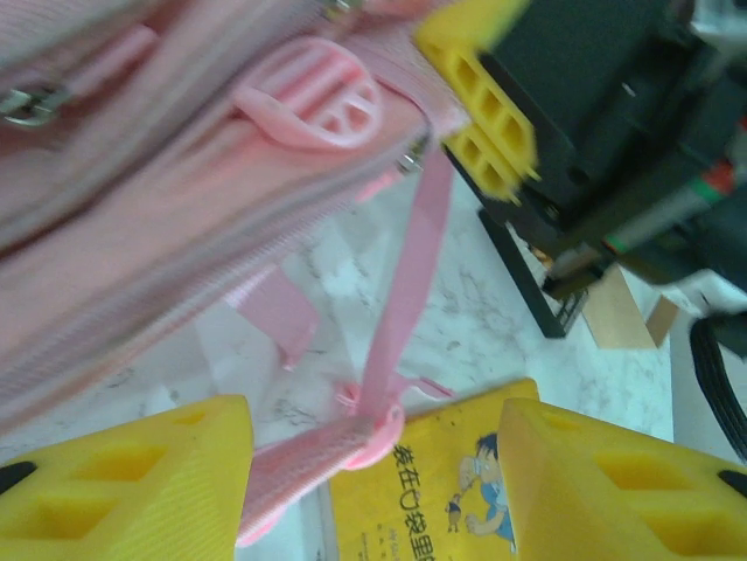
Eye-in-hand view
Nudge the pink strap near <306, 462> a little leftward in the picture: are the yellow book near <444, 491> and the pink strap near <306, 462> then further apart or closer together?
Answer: further apart
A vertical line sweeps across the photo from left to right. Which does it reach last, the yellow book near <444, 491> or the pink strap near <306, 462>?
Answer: the yellow book
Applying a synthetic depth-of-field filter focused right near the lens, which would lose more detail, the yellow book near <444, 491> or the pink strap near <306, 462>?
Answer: the yellow book
